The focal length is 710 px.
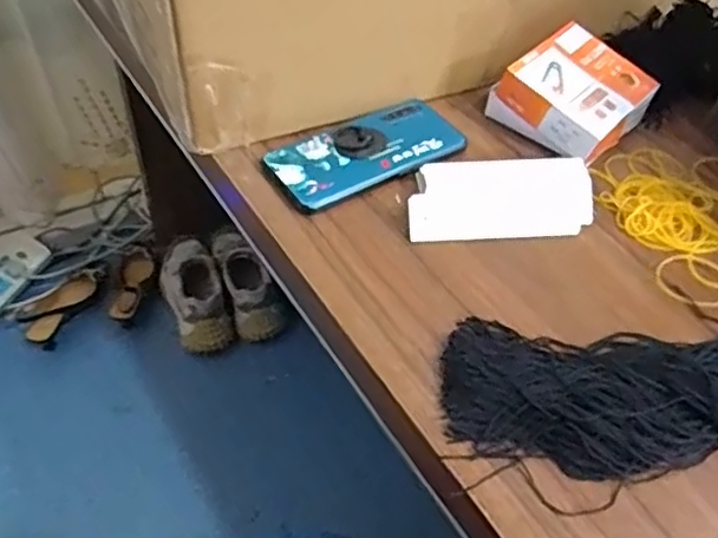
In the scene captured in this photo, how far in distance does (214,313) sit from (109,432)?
275 millimetres

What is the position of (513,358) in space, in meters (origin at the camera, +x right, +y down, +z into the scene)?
(0.094, 0.054, 0.434)

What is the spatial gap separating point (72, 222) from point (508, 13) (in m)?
1.150

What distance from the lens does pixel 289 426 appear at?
124.4 cm

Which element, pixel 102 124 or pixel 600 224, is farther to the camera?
pixel 102 124

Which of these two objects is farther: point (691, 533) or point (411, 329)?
point (411, 329)

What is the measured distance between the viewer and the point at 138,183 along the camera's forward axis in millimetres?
1512

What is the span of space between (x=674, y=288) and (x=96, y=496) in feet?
3.351

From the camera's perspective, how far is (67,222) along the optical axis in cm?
148.1

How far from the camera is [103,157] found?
144.5 cm

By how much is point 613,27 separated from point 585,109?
0.150 m

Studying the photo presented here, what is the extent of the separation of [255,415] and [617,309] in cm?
88.6

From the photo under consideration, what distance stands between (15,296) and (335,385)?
2.143 feet

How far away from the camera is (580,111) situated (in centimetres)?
56.9

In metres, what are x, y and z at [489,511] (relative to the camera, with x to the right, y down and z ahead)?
(0.072, 0.133, 0.391)

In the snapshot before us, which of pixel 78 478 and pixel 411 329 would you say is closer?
pixel 411 329

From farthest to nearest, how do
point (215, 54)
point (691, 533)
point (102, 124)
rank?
point (102, 124) > point (215, 54) > point (691, 533)

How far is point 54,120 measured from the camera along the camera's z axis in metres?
1.362

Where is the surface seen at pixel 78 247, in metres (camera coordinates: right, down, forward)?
(-0.578, -0.045, 1.467)

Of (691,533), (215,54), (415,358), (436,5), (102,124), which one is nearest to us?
(691,533)

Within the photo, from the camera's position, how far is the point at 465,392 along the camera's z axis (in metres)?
0.420

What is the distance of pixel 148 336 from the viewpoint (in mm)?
1339

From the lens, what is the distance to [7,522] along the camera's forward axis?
3.829 feet
